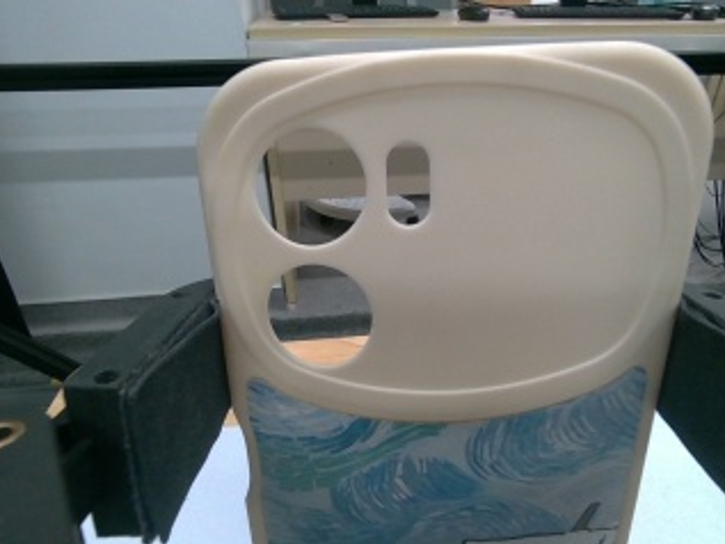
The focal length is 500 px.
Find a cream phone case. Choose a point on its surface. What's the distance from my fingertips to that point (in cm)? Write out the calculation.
Where the fingertips would meet: pixel (433, 302), depth ≈ 11.2 cm
Cream phone case: pixel (451, 284), depth ≈ 7.6 cm
Ahead = object depth − fingertip depth = 7.6 − 11.2 = -3.6 cm
Right of the fingertips ≈ -0.1 cm
Down from the fingertips ≈ -0.5 cm
Straight-line distance = √(ahead² + right² + down²) = √((-3.6)² + (-0.1)² + (-0.5)²) = 3.6 cm
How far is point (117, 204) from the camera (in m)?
1.229
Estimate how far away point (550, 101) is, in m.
0.068
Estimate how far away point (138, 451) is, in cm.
6.3
